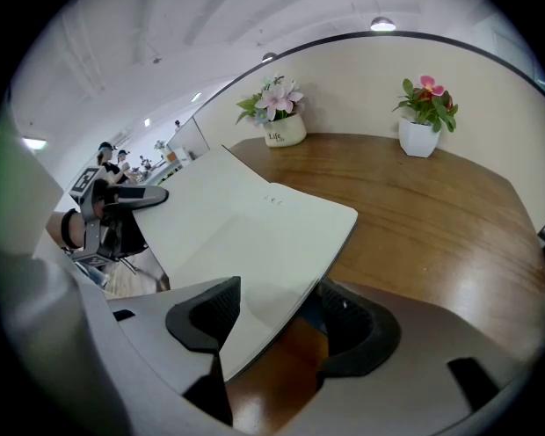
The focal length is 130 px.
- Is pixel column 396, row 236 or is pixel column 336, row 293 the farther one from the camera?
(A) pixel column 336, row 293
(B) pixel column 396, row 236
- (B)
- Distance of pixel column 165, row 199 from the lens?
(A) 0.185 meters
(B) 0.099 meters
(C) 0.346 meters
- (A)
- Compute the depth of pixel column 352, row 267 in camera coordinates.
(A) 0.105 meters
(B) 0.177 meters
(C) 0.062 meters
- (A)
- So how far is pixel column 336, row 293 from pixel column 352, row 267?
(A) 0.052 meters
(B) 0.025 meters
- (A)
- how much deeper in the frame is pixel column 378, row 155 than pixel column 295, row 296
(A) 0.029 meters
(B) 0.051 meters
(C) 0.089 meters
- (C)
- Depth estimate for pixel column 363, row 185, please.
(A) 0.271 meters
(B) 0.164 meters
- (B)
